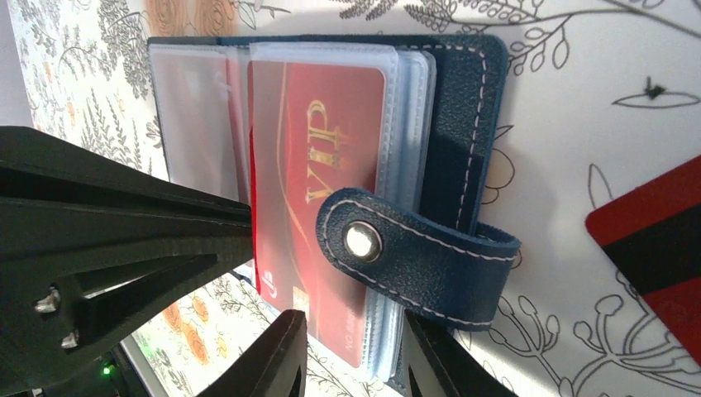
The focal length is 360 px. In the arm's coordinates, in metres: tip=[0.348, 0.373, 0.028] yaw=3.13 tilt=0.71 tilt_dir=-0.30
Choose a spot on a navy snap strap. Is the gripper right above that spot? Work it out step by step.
Navy snap strap: at (439, 268)
Going straight down, the gripper lands at: (367, 322)
Error right in the picture ≈ 0.024 m
Error up in the picture ≈ 0.025 m
Picture right, in the arm's axes = (cos(yaw), sin(yaw)) = (cos(3.13), sin(3.13)) = (-1.000, 0.012)
Picture up, in the arm's axes = (-sin(yaw), cos(yaw)) = (-0.012, -1.000)
Move = error right · picture right + error up · picture up = 0.024 · (-1.000, 0.012) + 0.025 · (-0.012, -1.000) = (-0.024, -0.025) m
Target = tip + move = (0.348, 0.373) + (-0.024, -0.025) = (0.324, 0.348) m
Distance to move = √((-0.024)² + (-0.025)²) = 0.035 m
Lined up (within 0.02 m)? 0.035 ≥ 0.02, so no
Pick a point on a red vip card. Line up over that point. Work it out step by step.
Red vip card: at (643, 227)
Going straight down, the gripper lands at: (367, 322)
Error right in the picture ≈ 0.054 m
Error up in the picture ≈ 0.036 m
Picture right, in the arm's axes = (cos(yaw), sin(yaw)) = (cos(3.13), sin(3.13)) = (-1.000, 0.012)
Picture up, in the arm's axes = (-sin(yaw), cos(yaw)) = (-0.012, -1.000)
Move = error right · picture right + error up · picture up = 0.054 · (-1.000, 0.012) + 0.036 · (-0.012, -1.000) = (-0.054, -0.035) m
Target = tip + move = (0.348, 0.373) + (-0.054, -0.035) = (0.294, 0.338) m
Distance to move = √((-0.054)² + (-0.035)²) = 0.064 m
Lined up already (within 0.02 m)? 0.064 ≥ 0.02, so no
